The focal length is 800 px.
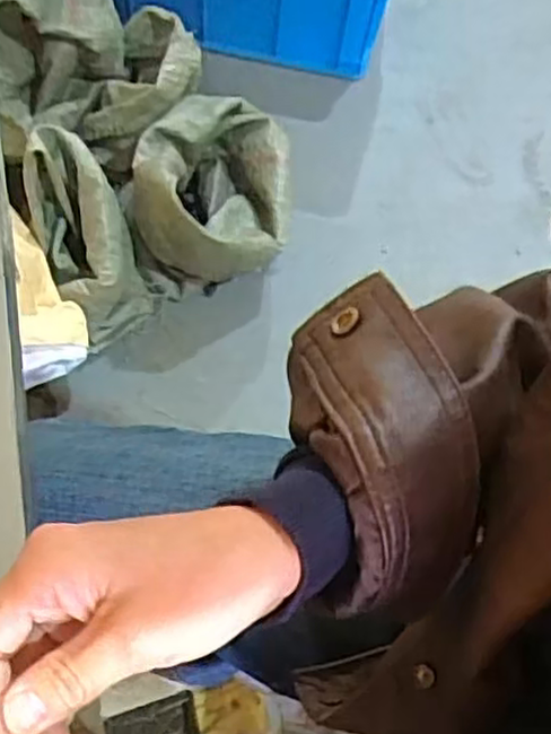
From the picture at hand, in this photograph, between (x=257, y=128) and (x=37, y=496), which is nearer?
(x=37, y=496)

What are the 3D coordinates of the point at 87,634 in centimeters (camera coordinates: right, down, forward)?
(-5.8, 8.2, 23.3)

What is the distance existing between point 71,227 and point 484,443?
1.05 meters

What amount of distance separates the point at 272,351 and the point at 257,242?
0.522 ft

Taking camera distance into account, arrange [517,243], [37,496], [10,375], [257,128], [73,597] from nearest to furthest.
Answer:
1. [73,597]
2. [10,375]
3. [37,496]
4. [257,128]
5. [517,243]

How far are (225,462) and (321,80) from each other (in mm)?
1192

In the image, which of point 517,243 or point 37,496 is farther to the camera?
point 517,243

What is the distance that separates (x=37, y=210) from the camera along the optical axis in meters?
1.22

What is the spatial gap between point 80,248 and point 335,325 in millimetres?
1017

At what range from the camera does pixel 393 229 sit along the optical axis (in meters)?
1.44

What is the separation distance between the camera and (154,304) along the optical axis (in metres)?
1.29

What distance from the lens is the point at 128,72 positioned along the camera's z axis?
1.41 metres

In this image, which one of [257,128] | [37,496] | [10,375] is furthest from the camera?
[257,128]

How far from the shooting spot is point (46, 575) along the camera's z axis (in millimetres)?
229

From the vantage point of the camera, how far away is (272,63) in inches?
60.28

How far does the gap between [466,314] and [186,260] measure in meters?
0.92

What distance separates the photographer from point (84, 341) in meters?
1.14

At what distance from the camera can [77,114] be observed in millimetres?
1282

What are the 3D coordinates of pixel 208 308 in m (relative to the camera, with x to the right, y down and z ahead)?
(-0.110, -0.081, 1.298)

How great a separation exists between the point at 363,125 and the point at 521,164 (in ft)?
0.91

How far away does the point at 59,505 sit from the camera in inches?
17.80

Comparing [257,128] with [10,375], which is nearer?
[10,375]

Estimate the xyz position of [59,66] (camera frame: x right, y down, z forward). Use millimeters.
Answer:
(-333, -438, 1303)
